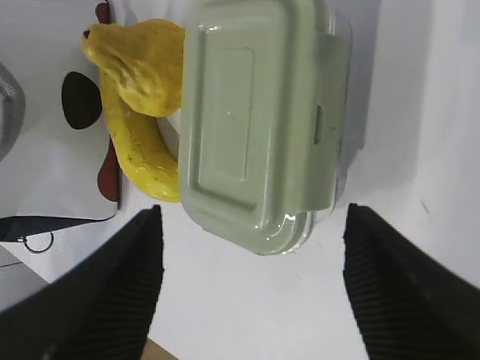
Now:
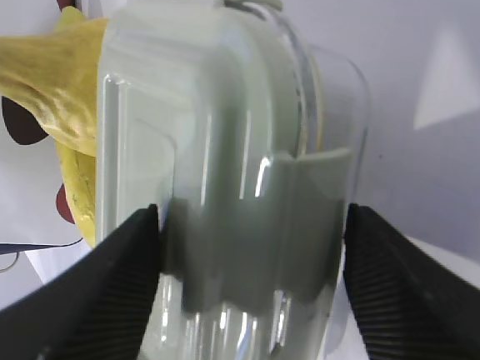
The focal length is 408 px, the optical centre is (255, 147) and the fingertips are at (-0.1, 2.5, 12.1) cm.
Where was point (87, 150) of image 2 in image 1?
[152, 108]
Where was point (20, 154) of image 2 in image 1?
[73, 137]
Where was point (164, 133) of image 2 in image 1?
[244, 48]
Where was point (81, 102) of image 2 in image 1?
[153, 70]
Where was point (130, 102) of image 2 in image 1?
[216, 40]
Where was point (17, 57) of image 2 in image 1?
[114, 36]
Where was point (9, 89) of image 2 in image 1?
[105, 59]
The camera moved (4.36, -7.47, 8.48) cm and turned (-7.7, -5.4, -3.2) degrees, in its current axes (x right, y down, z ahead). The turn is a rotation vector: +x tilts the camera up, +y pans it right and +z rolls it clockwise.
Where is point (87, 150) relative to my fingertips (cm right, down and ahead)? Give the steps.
In image 1: (152, 108)
Lens distortion: small
With the camera's turn undone = (152, 108) rotated by (7.7, 5.4, 3.2) degrees = (194, 48)
Disparity in x = 194 - 87 = 107 px
Pixels from centre = 194 - 255 = -61 px
Depth = (focal length × move right - pixels from centre × move ahead) / disparity = (408 × 4.36 - (-61) × 8.48) / 107 = (1778.88 - (-517.28)) / 107 = 2296.16 / 107 = 21.5 cm
Right of the camera = (x - centre x) × depth / focal length = (87 - 255) × 21.5 / 408 = -8.9 cm
Down from the camera = (y - centre y) × depth / focal length = (150 - 147) × 21.5 / 408 = 0.2 cm
From the fingertips = (right, down, depth) - fingertips = (-8.9, 0.2, 21.5) - (-0.1, 2.5, 12.1) = (-8.8, -2.3, 9.4) cm
Would closing now pinch that exact spot? no
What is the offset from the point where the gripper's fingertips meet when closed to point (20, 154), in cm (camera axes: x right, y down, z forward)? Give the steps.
In image 1: (73, 137)
Lens distortion: small
With the camera's turn undone = (73, 137) rotated by (7.7, 5.4, 3.2) degrees = (118, 74)
Disparity in x = 118 - 20 = 98 px
Pixels from centre = 118 - 255 = -137 px
Depth = (focal length × move right - pixels from centre × move ahead) / disparity = (408 × 4.36 - (-137) × 8.48) / 98 = (1778.88 - (-1161.76)) / 98 = 2940.64 / 98 = 30.0 cm
Right of the camera ≈ -17.1 cm
Down from the camera ≈ 0.5 cm
From the fingertips = (right, down, depth) - fingertips = (-17.1, 0.5, 30.0) - (-0.1, 2.5, 12.1) = (-17.0, -2.0, 17.9) cm
Would closing now pinch that exact spot? no
